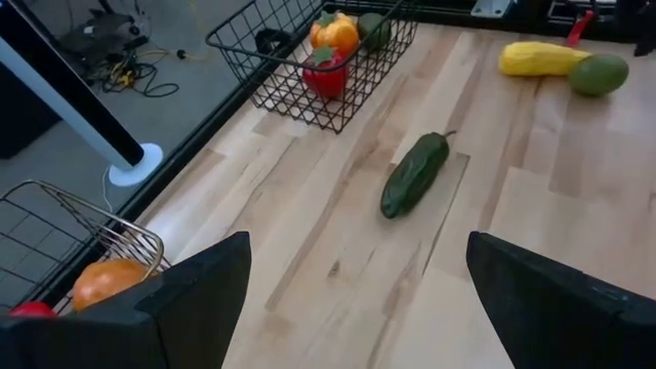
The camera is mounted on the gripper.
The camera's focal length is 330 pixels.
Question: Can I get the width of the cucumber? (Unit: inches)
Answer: 1.7 in

